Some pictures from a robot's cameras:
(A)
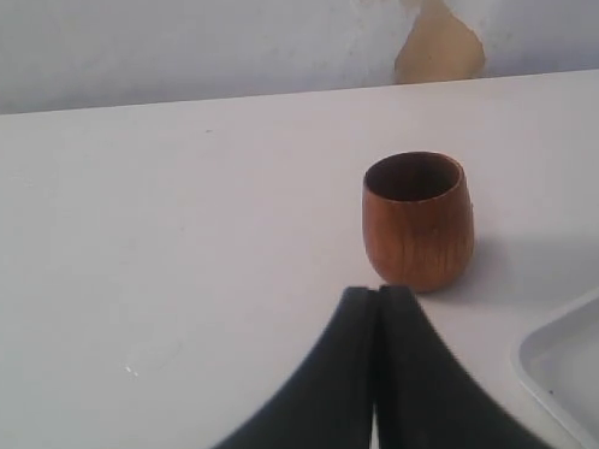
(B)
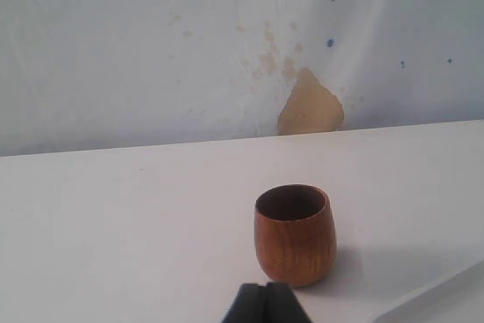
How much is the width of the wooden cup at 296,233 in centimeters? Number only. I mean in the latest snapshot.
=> 7.2
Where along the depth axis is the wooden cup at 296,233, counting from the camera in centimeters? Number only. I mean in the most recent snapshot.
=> 35.9
